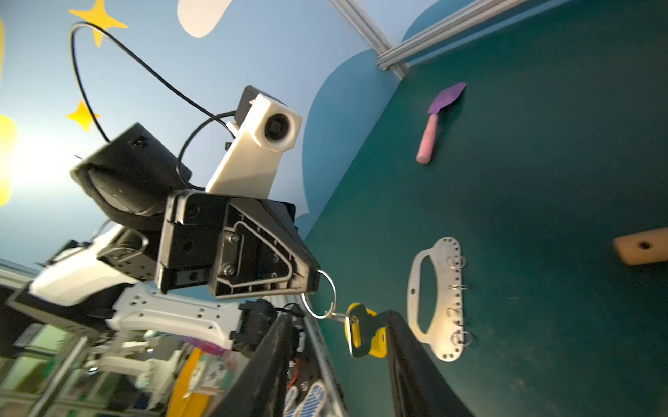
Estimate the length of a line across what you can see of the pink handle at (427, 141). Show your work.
Real size ≈ 10.6 cm
Edges: (422, 163), (435, 114)
Apparent size = √((435 - 422)² + (163 - 114)²) = 51 px
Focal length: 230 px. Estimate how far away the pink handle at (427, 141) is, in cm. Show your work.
Depth = focal length · real size / apparent size = 230 · 10.6 / 51 = 47.8 cm
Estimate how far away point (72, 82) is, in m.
0.530
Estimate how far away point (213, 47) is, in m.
0.614
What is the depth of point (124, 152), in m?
0.177
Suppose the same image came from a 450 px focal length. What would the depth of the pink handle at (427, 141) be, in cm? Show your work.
Depth = focal length · real size / apparent size = 450 · 10.6 / 51 = 93.5 cm
